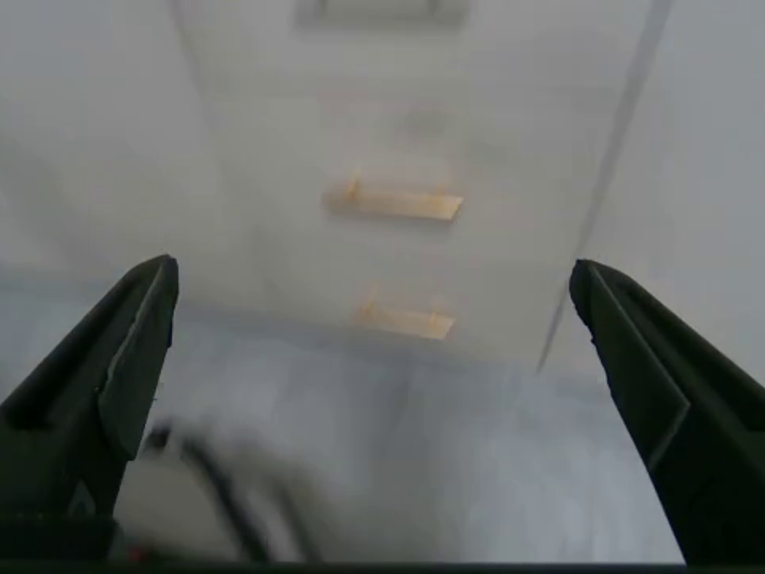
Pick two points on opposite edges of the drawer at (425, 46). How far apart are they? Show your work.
True span: about 40.9 cm
Edges: (188, 46), (635, 46)
Apparent span = 635 - 188 = 447 px
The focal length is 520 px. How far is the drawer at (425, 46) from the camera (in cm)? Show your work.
Depth = focal length * true span / apparent span = 520 * 40.9 / 447 = 47.6 cm
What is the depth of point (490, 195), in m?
0.572
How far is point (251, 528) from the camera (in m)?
0.746
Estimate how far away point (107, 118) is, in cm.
65.4
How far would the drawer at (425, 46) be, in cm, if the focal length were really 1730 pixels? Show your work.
Depth = focal length * true span / apparent span = 1730 * 40.9 / 447 = 158.3 cm
